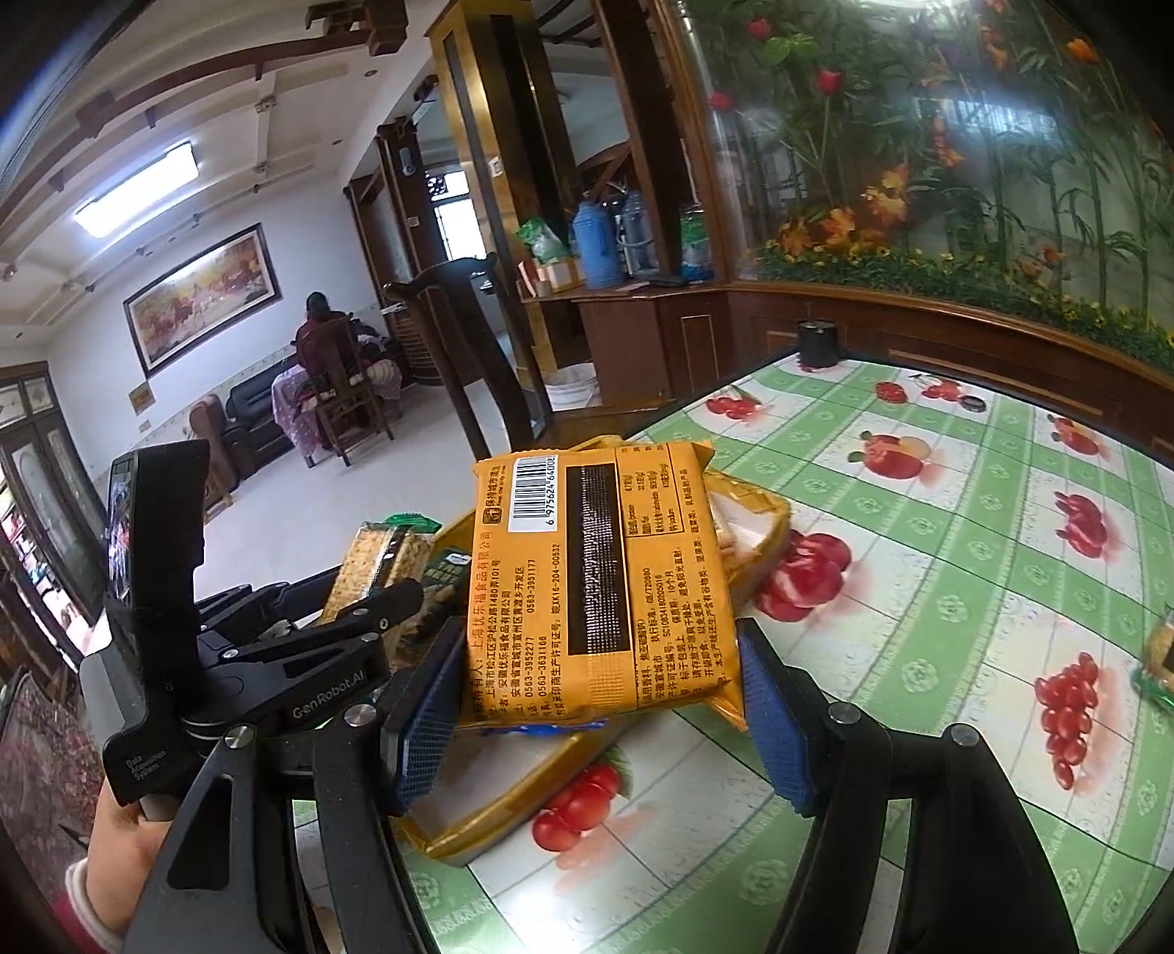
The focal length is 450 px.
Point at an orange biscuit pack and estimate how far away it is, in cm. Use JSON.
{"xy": [593, 588], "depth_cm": 11.2}
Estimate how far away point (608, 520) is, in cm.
12.4
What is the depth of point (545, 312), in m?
1.98
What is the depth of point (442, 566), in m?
0.27
